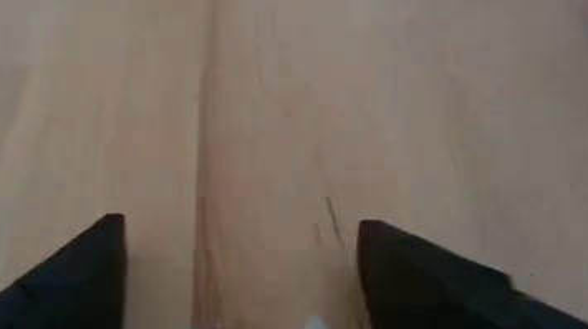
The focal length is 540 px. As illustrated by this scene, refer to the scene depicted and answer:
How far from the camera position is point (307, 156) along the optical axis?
0.129m

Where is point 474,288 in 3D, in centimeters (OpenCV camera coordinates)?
(2.6, 1.8, 8.3)

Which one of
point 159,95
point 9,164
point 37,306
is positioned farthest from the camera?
point 159,95

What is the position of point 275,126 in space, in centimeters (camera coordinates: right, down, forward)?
(-0.5, -0.9, 13.3)

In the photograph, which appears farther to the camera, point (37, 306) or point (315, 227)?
point (315, 227)

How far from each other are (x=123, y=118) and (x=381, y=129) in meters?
0.064

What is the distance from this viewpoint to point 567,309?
11.7 centimetres

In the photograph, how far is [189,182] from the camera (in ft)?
0.390

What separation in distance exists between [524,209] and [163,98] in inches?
3.50

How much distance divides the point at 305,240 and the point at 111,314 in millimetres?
44

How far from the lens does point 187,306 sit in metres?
0.100

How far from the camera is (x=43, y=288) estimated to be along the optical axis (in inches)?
2.68

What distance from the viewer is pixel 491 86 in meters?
0.155

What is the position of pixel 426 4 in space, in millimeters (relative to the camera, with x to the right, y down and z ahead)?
(41, -50, 174)

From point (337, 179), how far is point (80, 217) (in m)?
0.058

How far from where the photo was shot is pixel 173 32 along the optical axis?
0.483 feet

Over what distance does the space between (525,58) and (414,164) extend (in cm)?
5.8

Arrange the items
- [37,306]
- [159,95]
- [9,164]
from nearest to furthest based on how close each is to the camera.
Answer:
1. [37,306]
2. [9,164]
3. [159,95]

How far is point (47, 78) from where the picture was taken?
129 mm

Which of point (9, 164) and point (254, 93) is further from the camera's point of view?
point (254, 93)

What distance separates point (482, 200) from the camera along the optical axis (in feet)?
0.427
